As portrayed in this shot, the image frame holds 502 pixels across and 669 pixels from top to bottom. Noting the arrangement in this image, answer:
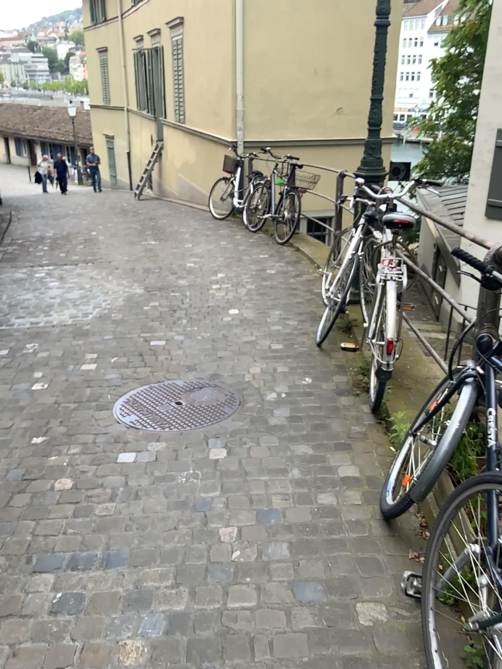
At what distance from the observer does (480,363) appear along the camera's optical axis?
2.08 metres

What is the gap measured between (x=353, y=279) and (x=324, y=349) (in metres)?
0.50

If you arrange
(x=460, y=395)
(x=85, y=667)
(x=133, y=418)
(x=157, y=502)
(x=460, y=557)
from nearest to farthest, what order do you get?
(x=85, y=667) < (x=460, y=557) < (x=460, y=395) < (x=157, y=502) < (x=133, y=418)

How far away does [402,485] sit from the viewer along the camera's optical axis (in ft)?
7.61

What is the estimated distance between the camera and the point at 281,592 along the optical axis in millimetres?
1986

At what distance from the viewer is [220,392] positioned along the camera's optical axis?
139 inches

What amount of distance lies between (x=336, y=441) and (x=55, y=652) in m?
1.57

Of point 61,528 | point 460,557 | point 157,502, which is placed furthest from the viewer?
point 157,502

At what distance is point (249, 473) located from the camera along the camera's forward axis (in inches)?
106

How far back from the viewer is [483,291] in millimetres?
2126

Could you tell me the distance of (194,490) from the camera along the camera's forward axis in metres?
2.56

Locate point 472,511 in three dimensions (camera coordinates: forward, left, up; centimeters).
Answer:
(215, -76, -61)

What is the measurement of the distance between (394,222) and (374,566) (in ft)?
5.81

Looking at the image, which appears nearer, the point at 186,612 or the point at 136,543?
the point at 186,612

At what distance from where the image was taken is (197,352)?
165 inches

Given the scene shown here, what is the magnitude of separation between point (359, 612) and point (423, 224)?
1.87 meters

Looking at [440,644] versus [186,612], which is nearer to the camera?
[440,644]

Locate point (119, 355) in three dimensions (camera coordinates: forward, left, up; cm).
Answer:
(416, 89, -14)

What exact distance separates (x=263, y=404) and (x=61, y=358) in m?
1.56

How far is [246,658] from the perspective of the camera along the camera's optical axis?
1.74m

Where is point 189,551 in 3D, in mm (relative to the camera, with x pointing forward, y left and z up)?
(2191, 220, -771)

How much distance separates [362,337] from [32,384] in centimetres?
215

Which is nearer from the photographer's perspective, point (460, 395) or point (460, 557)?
point (460, 557)
